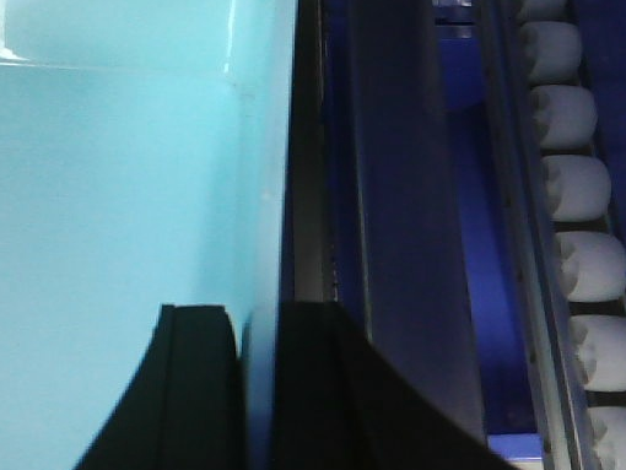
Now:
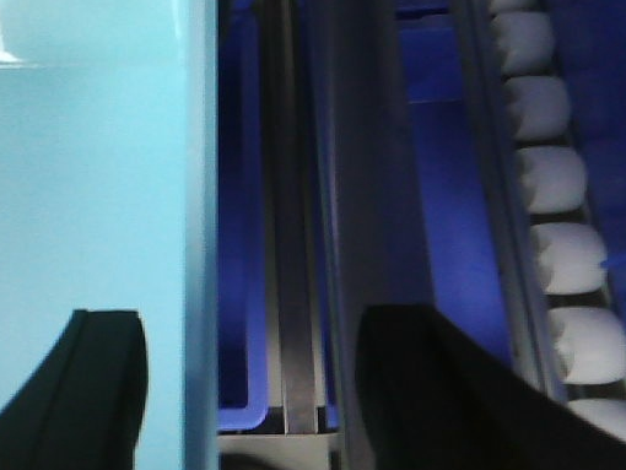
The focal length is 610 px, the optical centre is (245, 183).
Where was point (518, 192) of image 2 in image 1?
[543, 199]
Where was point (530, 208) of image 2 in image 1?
[555, 215]
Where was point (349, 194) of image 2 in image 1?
[383, 193]
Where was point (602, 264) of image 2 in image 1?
[623, 274]
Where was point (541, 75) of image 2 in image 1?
[568, 85]
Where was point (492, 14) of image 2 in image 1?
[520, 22]
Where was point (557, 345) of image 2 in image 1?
[578, 352]
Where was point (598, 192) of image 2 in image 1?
[622, 202]
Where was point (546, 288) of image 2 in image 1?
[569, 296]
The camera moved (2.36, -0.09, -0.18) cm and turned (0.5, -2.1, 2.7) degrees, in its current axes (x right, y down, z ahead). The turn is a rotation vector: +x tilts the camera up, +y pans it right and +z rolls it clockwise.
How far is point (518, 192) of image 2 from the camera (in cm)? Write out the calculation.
In image 1: (543, 199)
Lens distortion: small
With the camera's turn undone = (543, 199) rotated by (-0.5, 2.1, -2.7) degrees = (572, 190)
Disparity in x = 572 − 518 = 54 px
Pixels from centre = 572 − 245 = 327 px
Depth = (focal length × move right − pixels from centre × move ahead) ÷ disparity = (610 × 2.36 − 327 × (-0.18)) ÷ 54 = (1439.6 − (-58.86)) ÷ 54 = 1498.46 ÷ 54 = 27.7 cm
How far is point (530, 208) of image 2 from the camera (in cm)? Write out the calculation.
In image 1: (555, 215)
Lens distortion: small
With the camera's turn undone = (555, 215) rotated by (-0.5, 2.1, -2.7) degrees = (585, 206)
Disparity in x = 585 − 530 = 55 px
Pixels from centre = 585 − 245 = 340 px
Depth = (focal length × move right − pixels from centre × move ahead) ÷ disparity = (610 × 2.36 − 340 × (-0.18)) ÷ 55 = (1439.6 − (-61.2)) ÷ 55 = 1500.8 ÷ 55 = 27.3 cm
